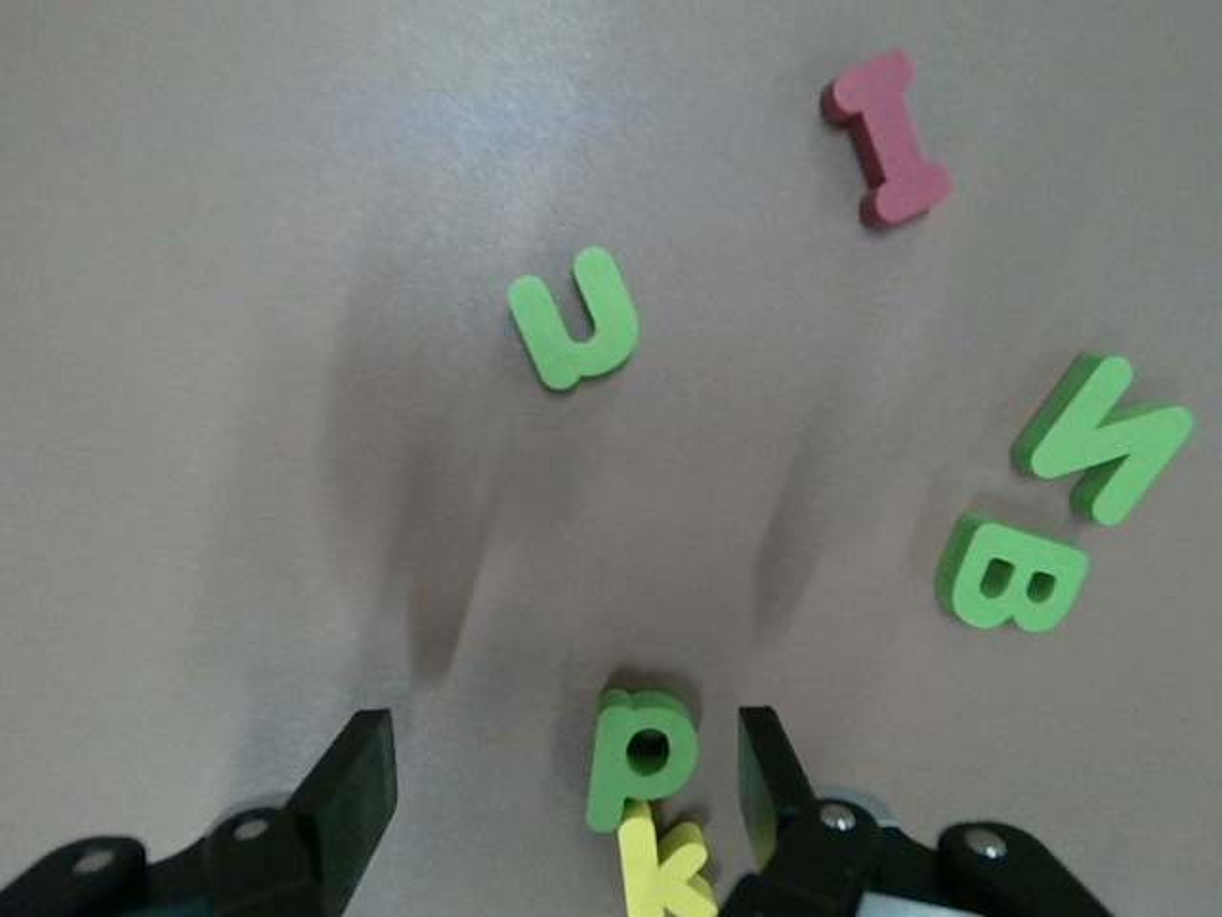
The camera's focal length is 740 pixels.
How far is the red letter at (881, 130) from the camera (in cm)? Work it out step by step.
Physical size ≈ 3.2 cm
Endpoints: (857, 66), (915, 216)
Size in pixels = √((915 − 857)² + (216 − 66)²) = 161 px
Depth = focal length × physical size / size in pixels = 740 × 3.2 / 161 = 14.7 cm
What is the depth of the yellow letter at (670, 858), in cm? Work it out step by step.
Physical size ≈ 2.1 cm
Endpoints: (620, 865), (707, 854)
Size in pixels = √((707 − 620)² + (865 − 854)²) = 88 px
Depth = focal length × physical size / size in pixels = 740 × 2.1 / 88 = 17.7 cm
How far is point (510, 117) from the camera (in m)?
0.148
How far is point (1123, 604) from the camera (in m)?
0.184
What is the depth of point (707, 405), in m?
0.164
